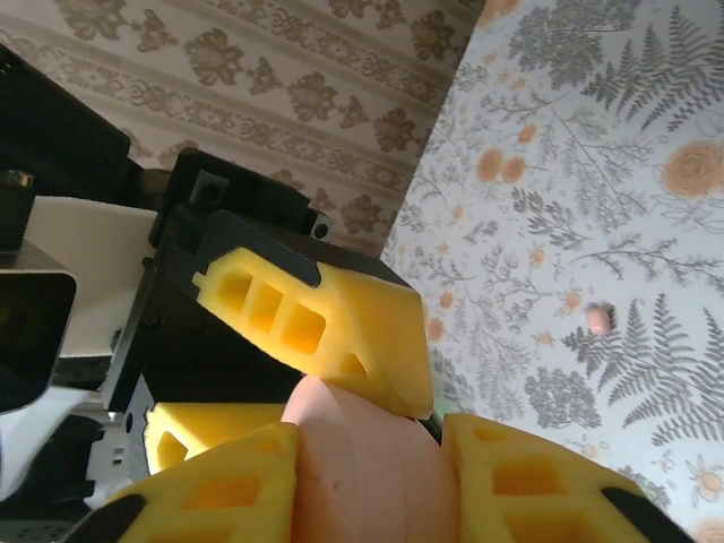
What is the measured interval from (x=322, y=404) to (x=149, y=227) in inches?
3.51

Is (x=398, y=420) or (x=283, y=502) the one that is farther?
(x=398, y=420)

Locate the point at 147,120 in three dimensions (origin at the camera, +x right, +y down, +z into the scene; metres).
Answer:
(-0.276, -0.191, 0.556)

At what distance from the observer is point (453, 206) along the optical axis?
548mm

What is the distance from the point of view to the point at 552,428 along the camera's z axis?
1.225ft

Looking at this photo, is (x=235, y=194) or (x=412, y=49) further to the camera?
(x=412, y=49)

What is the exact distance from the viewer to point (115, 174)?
188 mm

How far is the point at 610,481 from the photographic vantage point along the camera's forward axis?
0.210 ft

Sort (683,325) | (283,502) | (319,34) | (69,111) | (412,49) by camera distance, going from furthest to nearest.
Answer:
(412,49) → (319,34) → (683,325) → (69,111) → (283,502)

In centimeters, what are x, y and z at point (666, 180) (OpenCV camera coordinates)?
(22.7, -6.8, 32.9)

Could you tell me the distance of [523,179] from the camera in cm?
45.5

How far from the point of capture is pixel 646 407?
313mm

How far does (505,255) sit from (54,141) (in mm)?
393

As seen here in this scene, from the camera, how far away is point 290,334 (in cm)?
10.4

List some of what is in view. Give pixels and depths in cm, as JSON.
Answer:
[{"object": "case", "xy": [363, 447], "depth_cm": 7.3}]

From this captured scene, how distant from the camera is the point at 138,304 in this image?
134 mm

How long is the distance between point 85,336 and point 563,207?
1.275 ft
